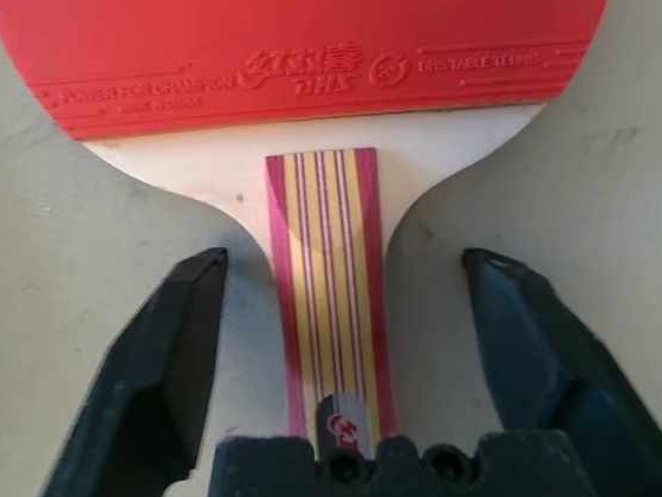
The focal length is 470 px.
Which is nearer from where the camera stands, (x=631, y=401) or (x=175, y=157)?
(x=631, y=401)

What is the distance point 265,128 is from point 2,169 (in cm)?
7.5

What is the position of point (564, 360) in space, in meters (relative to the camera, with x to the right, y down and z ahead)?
(0.040, 0.019, 0.082)

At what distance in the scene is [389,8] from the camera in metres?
0.101

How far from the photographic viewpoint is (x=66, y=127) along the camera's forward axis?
0.103m

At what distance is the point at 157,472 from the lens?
0.081m

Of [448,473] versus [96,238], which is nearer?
[448,473]

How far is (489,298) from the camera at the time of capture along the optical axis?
108mm

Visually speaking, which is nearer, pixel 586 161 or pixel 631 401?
pixel 631 401

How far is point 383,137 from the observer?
0.358ft

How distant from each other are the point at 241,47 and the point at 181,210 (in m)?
0.044

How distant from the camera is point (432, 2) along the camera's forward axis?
102mm

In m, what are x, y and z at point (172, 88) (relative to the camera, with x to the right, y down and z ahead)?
(-0.036, -0.036, 0.102)

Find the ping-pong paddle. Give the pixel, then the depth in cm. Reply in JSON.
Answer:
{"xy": [333, 298], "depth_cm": 11.1}

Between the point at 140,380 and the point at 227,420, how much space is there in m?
0.056

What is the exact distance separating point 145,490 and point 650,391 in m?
0.128

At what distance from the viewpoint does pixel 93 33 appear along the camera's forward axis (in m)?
0.099

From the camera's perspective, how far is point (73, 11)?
0.098 meters
